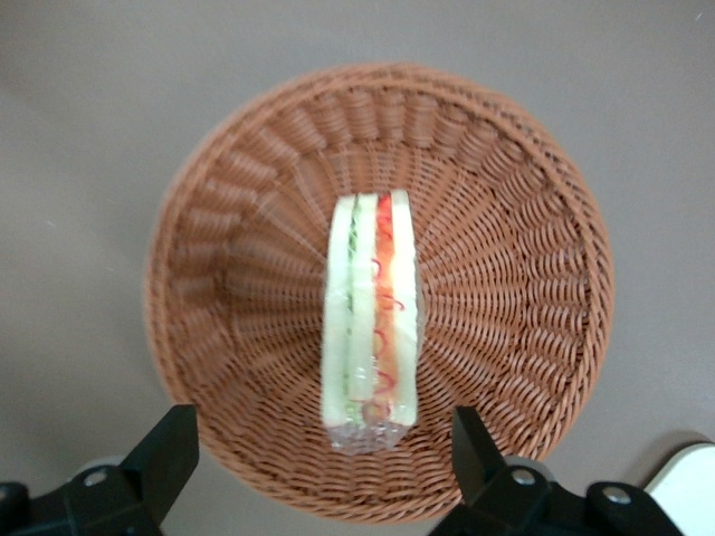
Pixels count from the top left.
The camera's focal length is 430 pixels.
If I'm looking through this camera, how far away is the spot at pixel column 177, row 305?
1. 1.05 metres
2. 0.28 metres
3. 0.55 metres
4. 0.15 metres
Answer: 2. 0.28 metres
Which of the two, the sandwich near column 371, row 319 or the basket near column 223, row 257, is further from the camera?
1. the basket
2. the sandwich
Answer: 1. the basket
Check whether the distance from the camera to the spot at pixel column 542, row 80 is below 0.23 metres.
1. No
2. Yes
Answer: 1. No
